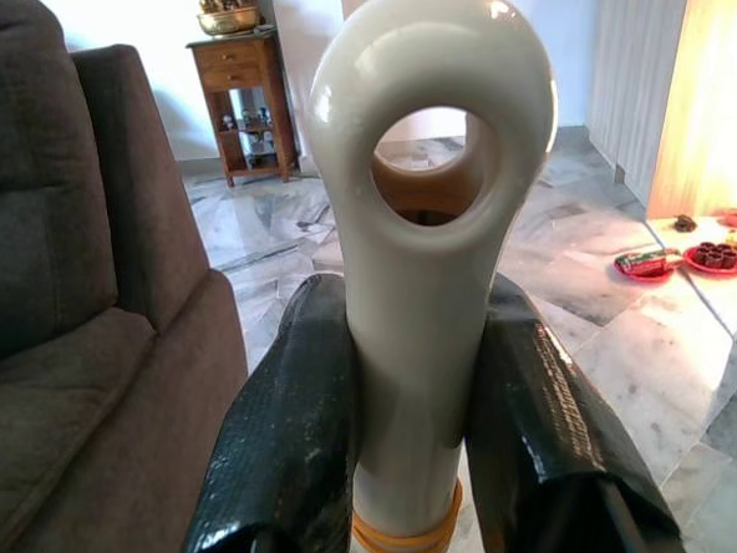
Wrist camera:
What's the range from the camera to the surface at column 643, row 379? -> 118.4 cm
Depth estimate for the surface at column 159, row 196, please. -> 81.5 cm
between the surface at column 435, row 473 and the surface at column 735, row 410 which is further from camera -> the surface at column 735, row 410
